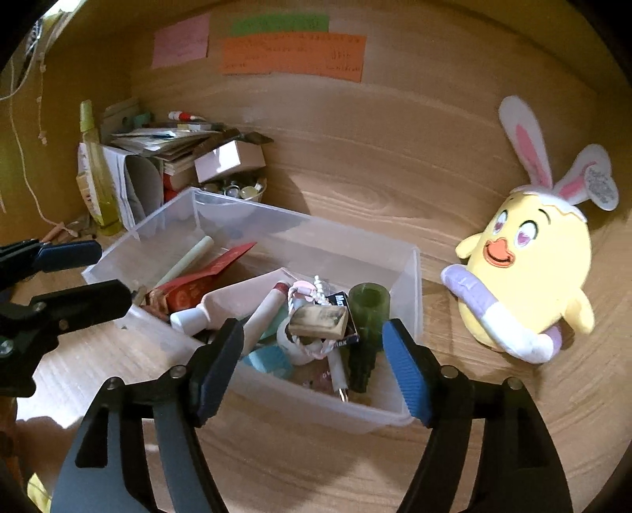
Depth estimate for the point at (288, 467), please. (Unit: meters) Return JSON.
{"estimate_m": 0.128}
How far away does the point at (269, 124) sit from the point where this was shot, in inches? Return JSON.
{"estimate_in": 11.8}
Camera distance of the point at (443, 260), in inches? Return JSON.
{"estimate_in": 12.7}
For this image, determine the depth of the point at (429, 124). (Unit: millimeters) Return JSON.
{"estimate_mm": 231}
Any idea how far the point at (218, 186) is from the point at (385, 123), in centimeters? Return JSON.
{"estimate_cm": 22.7}
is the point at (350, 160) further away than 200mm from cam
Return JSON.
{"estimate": true}
